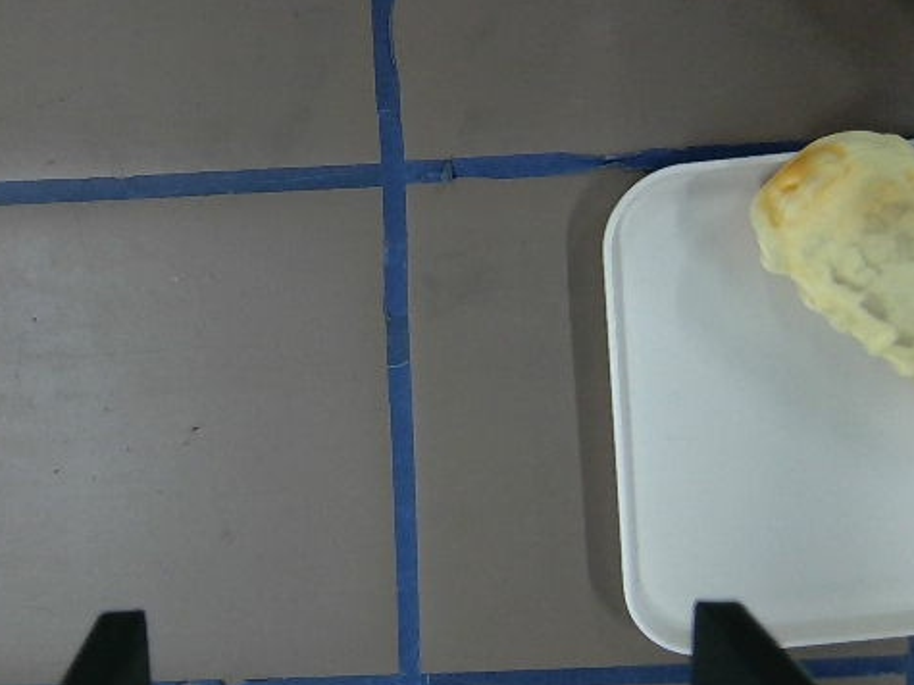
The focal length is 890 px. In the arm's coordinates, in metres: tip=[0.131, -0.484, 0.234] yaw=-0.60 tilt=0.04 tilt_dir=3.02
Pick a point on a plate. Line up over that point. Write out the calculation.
Plate: pixel (791, 470)
Where the gripper would land: (394, 374)
Offset right in the picture ≈ 0.178 m
Offset up in the picture ≈ -0.046 m
Picture right, in the arm's axes = (cos(yaw), sin(yaw)) = (cos(-0.60), sin(-0.60)) = (0.825, -0.565)
Picture up, in the arm's axes = (-sin(yaw), cos(yaw)) = (0.565, 0.825)
Move = offset right × picture right + offset up × picture up = 0.178 × (0.825, -0.565) + (-0.046) × (0.565, 0.825) = (0.121, -0.139) m
New position = tip + move = (0.131, -0.484) + (0.121, -0.139) = (0.252, -0.623) m
Length of the move = √(0.121² + (-0.139)²) = 0.184 m
Lined up before the move (within 0.02 m)? 0.184 ≥ 0.02, so no
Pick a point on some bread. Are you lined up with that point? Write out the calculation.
Bread: pixel (855, 220)
Where the gripper would land: (394, 374)
Offset right in the picture ≈ 0.175 m
Offset up in the picture ≈ 0.066 m
Picture right, in the arm's axes = (cos(yaw), sin(yaw)) = (cos(-0.60), sin(-0.60)) = (0.825, -0.565)
Picture up, in the arm's axes = (-sin(yaw), cos(yaw)) = (0.565, 0.825)
Move = offset right × picture right + offset up × picture up = 0.175 × (0.825, -0.565) + 0.066 × (0.565, 0.825) = (0.182, -0.044) m
New position = tip + move = (0.131, -0.484) + (0.182, -0.044) = (0.313, -0.528) m
Length of the move = √(0.182² + (-0.044)²) = 0.187 m
Lined up (within 0.02 m)? 0.187 ≥ 0.02, so no
